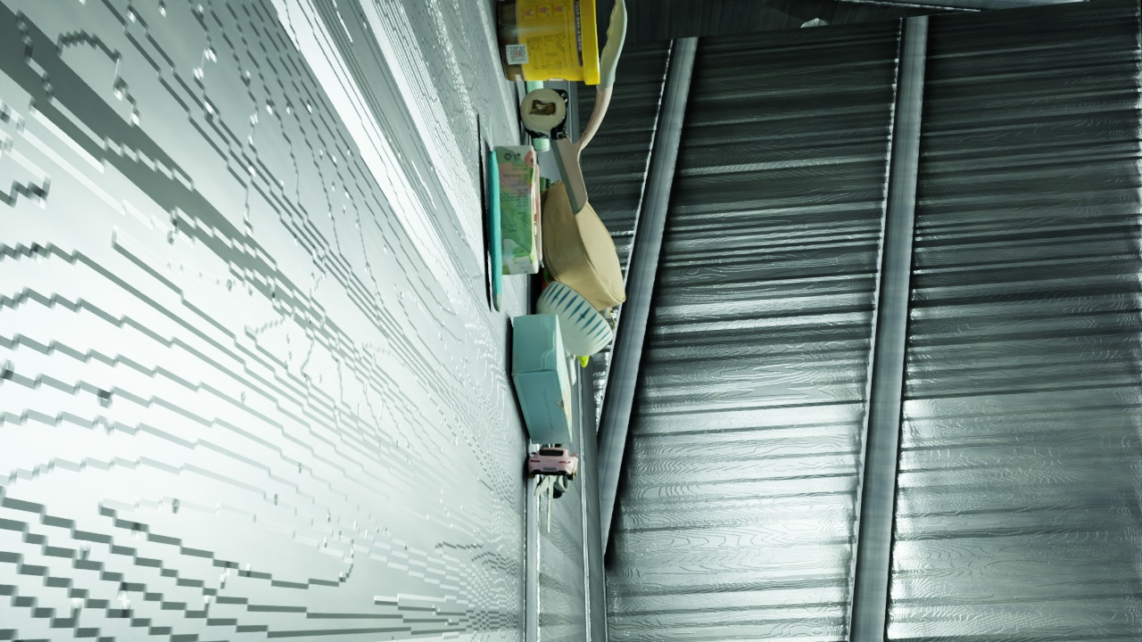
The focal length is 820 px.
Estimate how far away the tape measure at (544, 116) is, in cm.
112.2
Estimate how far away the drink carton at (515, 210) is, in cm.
81.8
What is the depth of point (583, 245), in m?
1.141
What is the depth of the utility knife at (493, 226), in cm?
75.8
